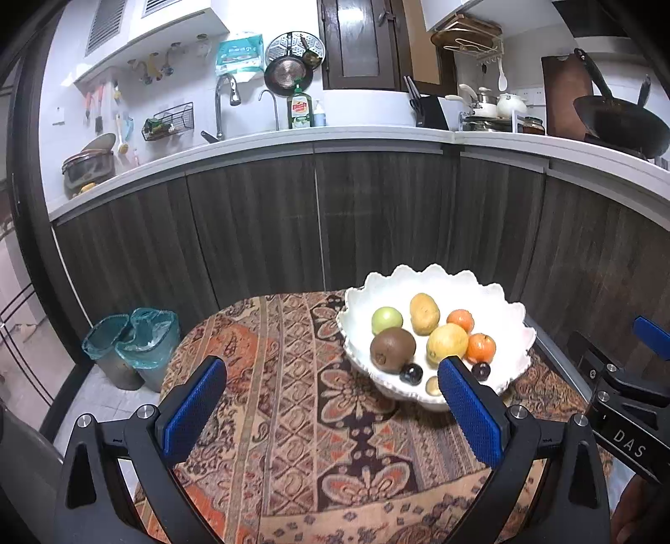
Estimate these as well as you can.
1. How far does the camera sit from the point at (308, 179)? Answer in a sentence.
The distance between the lens and the point at (308, 179) is 27.3 inches.
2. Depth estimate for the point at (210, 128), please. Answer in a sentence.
As far as I can tell, the point at (210, 128) is 39.8 inches from the camera.
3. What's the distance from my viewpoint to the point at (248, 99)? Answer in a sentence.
Relative to the camera, the point at (248, 99) sits at a depth of 37.3 inches.
